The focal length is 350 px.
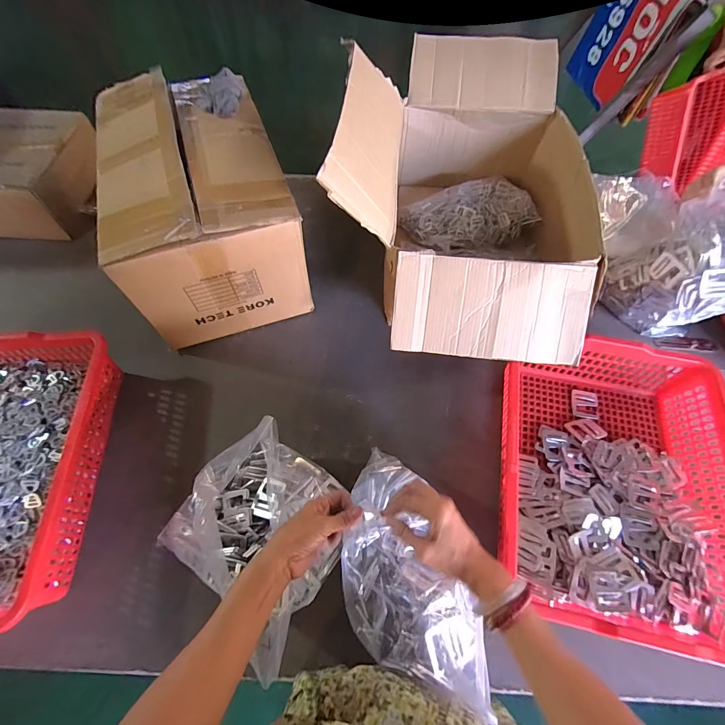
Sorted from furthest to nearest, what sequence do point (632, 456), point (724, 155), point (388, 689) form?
point (724, 155) → point (632, 456) → point (388, 689)

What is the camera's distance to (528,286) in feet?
2.07

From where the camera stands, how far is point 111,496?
65.5 cm

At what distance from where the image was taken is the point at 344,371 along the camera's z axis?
77.7cm

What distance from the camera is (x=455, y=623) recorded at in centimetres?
46.8

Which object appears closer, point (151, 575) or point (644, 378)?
point (151, 575)

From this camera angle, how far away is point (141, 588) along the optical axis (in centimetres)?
58.4

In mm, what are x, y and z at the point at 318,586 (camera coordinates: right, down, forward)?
(-67, 338, 529)

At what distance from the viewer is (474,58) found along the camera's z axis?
0.88 m

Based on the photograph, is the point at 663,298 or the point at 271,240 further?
the point at 663,298

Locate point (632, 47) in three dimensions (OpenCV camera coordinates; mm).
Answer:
(1105, -1288, 1431)

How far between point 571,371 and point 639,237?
46.1 centimetres

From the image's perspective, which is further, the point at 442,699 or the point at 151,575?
the point at 151,575

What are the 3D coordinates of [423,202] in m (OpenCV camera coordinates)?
(0.171, -0.447, 0.979)

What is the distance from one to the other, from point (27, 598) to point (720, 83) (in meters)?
2.36

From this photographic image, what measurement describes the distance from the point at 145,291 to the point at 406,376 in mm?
539

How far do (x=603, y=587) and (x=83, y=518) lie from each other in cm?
87.3

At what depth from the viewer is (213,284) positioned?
2.236ft

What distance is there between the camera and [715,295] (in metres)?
0.66

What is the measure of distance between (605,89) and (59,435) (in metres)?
2.33

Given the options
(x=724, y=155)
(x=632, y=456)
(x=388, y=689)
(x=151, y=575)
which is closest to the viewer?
(x=388, y=689)

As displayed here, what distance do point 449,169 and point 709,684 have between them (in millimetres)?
1215

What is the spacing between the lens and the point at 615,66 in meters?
1.53
